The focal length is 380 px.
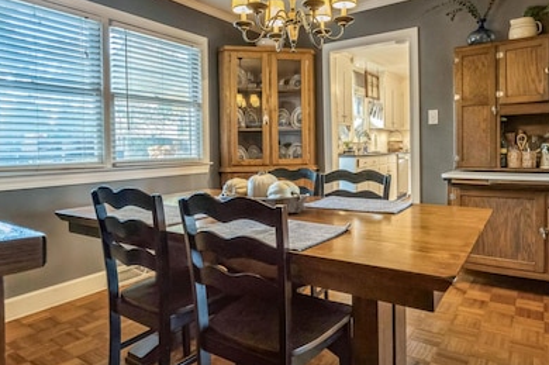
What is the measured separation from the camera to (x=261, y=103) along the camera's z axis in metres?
3.80

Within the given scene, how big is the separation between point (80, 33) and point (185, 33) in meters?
0.94

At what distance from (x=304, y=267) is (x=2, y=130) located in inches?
88.7

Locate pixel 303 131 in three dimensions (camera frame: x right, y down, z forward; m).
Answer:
(0.31, -0.53, 3.89)

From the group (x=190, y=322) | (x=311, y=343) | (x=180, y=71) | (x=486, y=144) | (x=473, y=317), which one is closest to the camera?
(x=311, y=343)

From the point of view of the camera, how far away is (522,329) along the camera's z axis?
2.15m

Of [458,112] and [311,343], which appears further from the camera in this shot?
[458,112]

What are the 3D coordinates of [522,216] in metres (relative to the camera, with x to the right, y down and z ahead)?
(1.71, 0.23, 2.54)

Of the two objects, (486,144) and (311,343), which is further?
(486,144)

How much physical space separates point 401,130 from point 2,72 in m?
6.03

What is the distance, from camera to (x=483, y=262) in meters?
2.72

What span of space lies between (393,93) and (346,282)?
6.11 meters

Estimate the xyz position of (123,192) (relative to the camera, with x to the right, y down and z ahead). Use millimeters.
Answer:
(-555, 31, 1467)

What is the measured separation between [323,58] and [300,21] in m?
1.86

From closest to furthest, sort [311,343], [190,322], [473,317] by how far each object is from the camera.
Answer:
1. [311,343]
2. [190,322]
3. [473,317]

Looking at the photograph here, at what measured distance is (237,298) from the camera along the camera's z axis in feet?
5.30

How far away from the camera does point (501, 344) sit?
2.01 meters

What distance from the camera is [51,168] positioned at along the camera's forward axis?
8.71 feet

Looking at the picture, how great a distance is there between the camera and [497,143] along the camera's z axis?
2.80 meters

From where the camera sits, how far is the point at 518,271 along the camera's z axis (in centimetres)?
257

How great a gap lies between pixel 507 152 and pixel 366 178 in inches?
58.2

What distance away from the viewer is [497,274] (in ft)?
9.10
